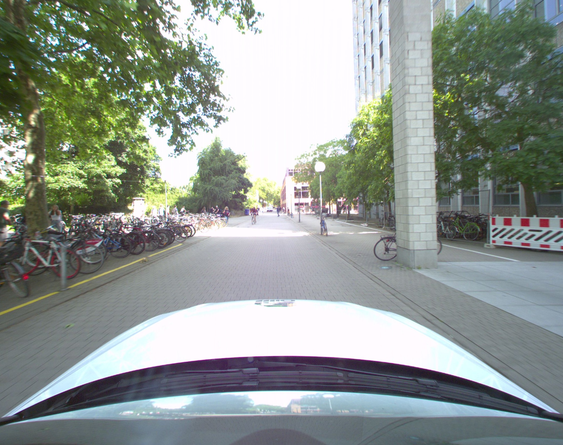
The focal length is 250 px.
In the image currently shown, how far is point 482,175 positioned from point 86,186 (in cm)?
2445

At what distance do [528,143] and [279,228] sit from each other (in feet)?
46.0

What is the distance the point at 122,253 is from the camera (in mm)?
8263

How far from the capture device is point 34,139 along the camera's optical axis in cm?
672

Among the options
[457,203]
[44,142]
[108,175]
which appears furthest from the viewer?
[108,175]

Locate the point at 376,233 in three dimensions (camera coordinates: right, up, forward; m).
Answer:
(5.03, -0.53, 13.43)

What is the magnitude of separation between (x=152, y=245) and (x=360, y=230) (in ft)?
37.6

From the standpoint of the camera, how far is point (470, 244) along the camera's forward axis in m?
9.60

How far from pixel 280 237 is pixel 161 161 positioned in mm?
33788

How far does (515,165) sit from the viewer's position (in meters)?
6.77

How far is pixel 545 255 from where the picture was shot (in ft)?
24.4

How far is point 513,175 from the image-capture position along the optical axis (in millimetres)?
6743

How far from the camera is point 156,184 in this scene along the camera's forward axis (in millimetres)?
39515

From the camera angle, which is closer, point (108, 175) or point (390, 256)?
point (390, 256)

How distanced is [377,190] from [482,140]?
18.0 feet

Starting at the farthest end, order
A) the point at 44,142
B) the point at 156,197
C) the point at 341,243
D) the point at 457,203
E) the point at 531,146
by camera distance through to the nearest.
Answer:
the point at 156,197
the point at 457,203
the point at 341,243
the point at 44,142
the point at 531,146

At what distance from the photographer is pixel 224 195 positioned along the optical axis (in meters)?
34.4

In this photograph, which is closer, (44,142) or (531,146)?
(531,146)

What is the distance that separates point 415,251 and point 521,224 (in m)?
4.97

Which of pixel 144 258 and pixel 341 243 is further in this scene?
pixel 341 243

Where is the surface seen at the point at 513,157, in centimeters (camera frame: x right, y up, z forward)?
(610, 172, 669)

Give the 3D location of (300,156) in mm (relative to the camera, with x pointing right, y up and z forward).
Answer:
(3261, 11934, 44600)

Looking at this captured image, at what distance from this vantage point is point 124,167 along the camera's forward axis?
78.4 feet
